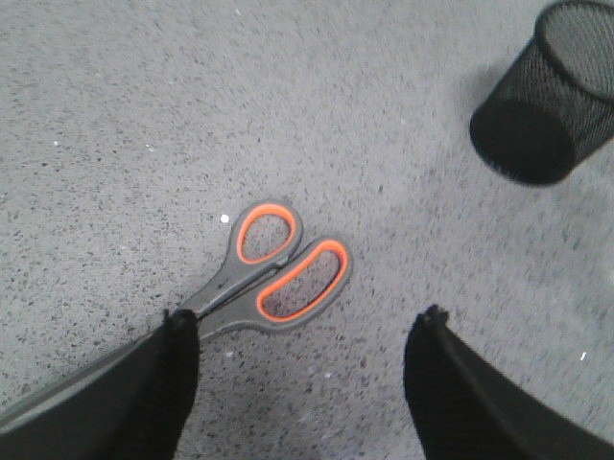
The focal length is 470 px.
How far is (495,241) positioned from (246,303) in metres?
0.171

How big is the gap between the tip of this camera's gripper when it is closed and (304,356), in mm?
154

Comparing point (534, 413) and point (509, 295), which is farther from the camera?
point (509, 295)

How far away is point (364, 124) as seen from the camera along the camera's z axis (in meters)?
0.344

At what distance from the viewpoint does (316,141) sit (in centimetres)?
33.0

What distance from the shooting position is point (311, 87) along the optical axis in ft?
1.152

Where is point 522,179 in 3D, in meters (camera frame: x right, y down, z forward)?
(0.154, -0.022, 0.342)

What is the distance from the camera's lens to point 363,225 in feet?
1.004

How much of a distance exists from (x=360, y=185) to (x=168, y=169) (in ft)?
0.412

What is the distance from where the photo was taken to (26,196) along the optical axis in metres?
0.278

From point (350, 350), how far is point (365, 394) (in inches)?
0.95

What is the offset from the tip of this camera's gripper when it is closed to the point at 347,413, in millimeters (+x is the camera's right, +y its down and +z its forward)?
(22, 75, 136)

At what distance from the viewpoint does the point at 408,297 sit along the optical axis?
11.36 inches

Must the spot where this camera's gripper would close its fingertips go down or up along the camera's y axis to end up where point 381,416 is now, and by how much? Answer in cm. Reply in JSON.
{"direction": "down", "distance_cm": 7.7}

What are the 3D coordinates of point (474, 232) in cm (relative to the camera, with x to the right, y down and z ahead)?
(11.1, 1.4, 31.7)

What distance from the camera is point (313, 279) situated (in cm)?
28.4

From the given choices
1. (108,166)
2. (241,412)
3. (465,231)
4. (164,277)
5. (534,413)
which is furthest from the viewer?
(465,231)

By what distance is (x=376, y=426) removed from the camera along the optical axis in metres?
0.252

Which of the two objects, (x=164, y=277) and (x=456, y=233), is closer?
(x=164, y=277)

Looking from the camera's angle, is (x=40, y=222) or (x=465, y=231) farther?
(x=465, y=231)

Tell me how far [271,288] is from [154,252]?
0.072m

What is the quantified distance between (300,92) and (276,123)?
34 millimetres

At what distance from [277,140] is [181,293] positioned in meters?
0.122

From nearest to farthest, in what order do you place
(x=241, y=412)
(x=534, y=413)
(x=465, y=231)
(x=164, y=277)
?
(x=534, y=413), (x=241, y=412), (x=164, y=277), (x=465, y=231)

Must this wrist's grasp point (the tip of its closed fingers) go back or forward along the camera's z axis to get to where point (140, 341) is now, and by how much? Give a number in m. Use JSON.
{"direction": "forward", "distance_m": 0.129}

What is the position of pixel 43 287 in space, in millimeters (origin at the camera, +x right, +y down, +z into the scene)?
(-142, 41, 256)

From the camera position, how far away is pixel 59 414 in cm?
7.1
